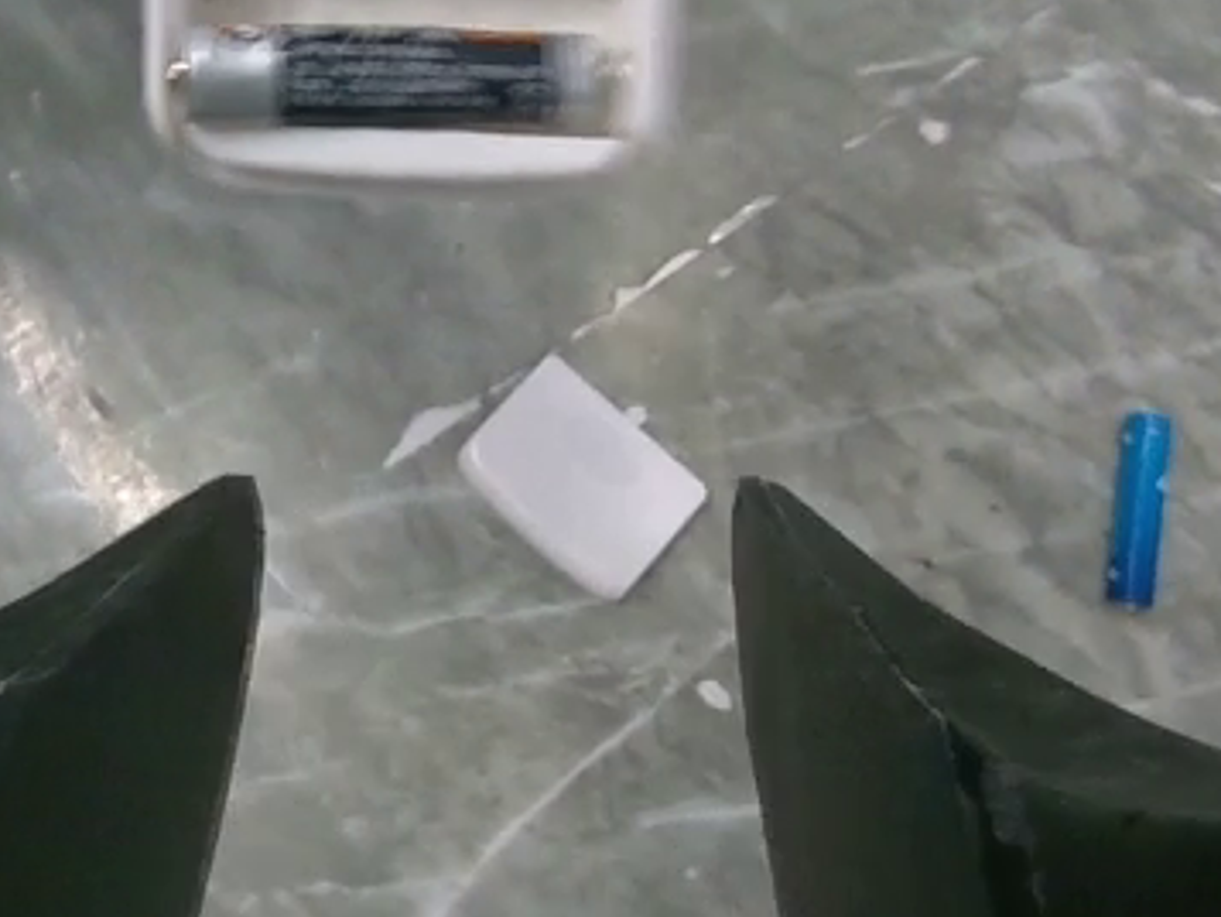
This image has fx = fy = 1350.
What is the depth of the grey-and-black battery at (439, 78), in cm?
13.8
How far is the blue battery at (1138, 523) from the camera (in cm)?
29.8
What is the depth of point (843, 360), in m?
0.313
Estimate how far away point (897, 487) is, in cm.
30.7
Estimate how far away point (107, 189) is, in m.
0.324
